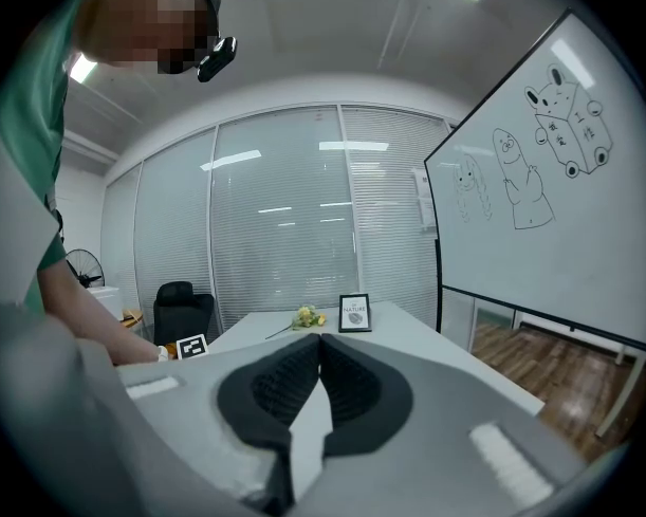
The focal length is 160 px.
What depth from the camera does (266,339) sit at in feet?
2.239

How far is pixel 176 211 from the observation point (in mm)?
1079

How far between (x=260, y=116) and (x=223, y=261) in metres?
1.305

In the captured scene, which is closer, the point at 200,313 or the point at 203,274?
the point at 200,313

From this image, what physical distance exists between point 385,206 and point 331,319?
87.4 cm

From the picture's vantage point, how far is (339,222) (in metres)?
1.094

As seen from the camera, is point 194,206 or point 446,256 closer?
point 446,256

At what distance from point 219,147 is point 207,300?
1296 millimetres

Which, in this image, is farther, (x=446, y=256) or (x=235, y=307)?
(x=235, y=307)

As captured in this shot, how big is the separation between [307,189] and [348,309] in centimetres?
84.6

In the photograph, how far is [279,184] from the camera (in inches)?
42.67

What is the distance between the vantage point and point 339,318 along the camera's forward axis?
766 mm

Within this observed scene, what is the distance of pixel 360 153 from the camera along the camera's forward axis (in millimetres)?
1097

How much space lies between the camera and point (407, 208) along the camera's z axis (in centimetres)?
111.2

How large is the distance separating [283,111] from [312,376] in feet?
5.662

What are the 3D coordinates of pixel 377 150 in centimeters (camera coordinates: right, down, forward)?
(44.7, -86.9, 110.1)

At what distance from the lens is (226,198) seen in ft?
3.551

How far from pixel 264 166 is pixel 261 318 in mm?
1108

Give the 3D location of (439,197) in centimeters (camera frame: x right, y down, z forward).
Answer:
(77.7, -40.4, 88.7)

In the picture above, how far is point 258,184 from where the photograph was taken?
1.082 m

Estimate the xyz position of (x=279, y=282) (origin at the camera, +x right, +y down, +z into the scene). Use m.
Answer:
(-0.307, 0.174, 1.102)
